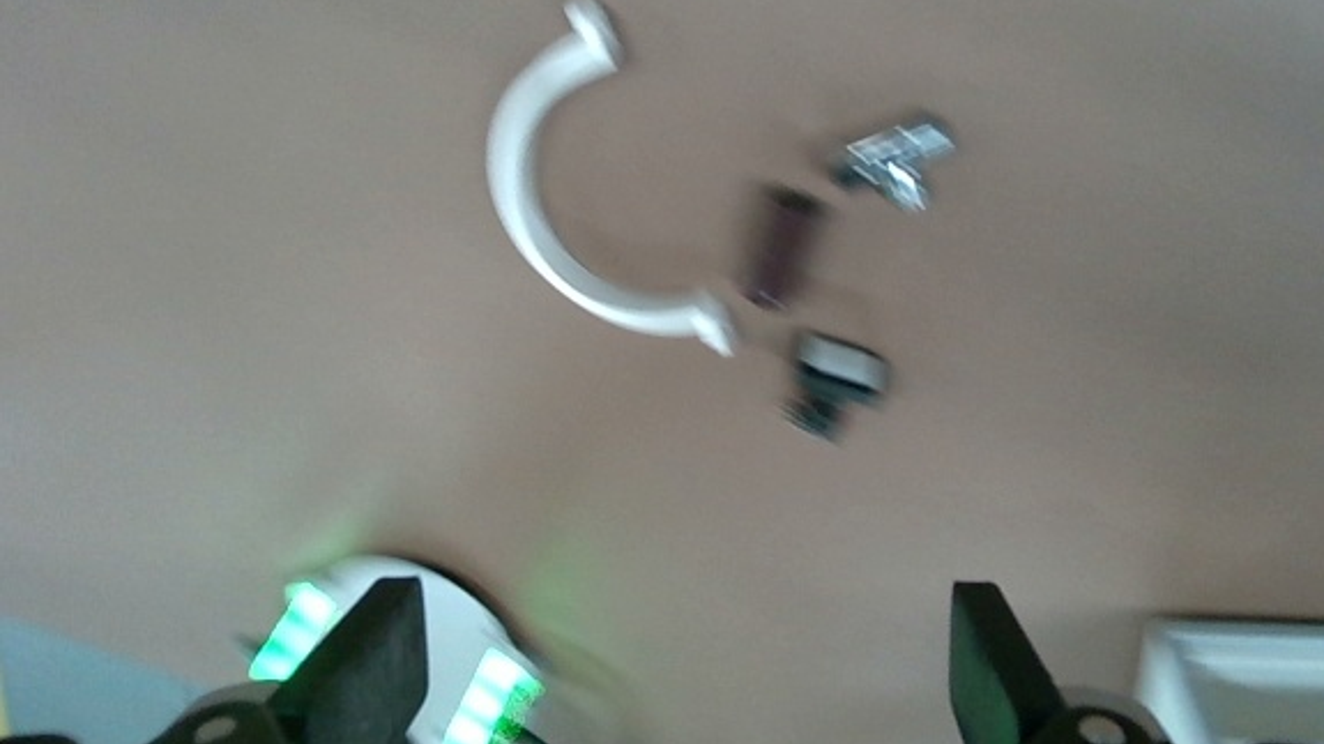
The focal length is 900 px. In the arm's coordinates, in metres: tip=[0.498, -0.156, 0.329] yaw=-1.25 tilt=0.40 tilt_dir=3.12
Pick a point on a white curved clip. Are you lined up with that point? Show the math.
White curved clip: pixel (586, 54)
Spot straight below the gripper: (810, 122)
Error right in the image ≈ -0.112 m
Error up in the image ≈ 0.037 m
Image right, in the arm's axes = (cos(yaw), sin(yaw)) = (cos(-1.25), sin(-1.25)) = (0.315, -0.949)
Image up, in the arm's axes = (-sin(yaw), cos(yaw)) = (0.949, 0.315)
Move = error right × image right + error up × image up = -0.112 × (0.315, -0.949) + 0.037 × (0.949, 0.315) = (0.000, 0.118) m
Goal = tip + move = (0.498, -0.156) + (0.000, 0.118) = (0.498, -0.038) m
Length of the move = √(0.000² + 0.118²) = 0.118 m
Lined up (within 0.02 m)? 0.118 ≥ 0.02, so no
